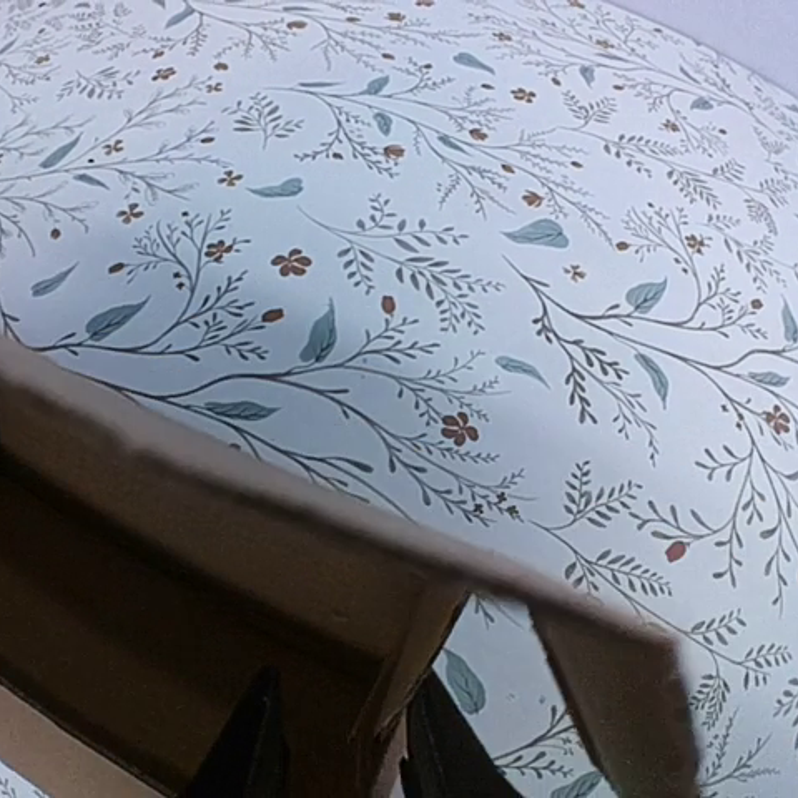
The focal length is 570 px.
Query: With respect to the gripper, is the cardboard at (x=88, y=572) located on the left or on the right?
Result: Going by the photo, left.
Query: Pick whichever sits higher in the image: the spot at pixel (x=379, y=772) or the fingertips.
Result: In the image, the fingertips appear higher than the spot at pixel (x=379, y=772).
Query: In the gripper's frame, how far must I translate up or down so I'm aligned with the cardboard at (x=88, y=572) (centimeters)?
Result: Shift 4.8 cm down.
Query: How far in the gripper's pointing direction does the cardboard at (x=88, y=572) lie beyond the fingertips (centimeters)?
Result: 7.8 cm more.
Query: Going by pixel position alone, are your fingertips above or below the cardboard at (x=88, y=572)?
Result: The fingertips appear below the cardboard at (x=88, y=572) in the image.
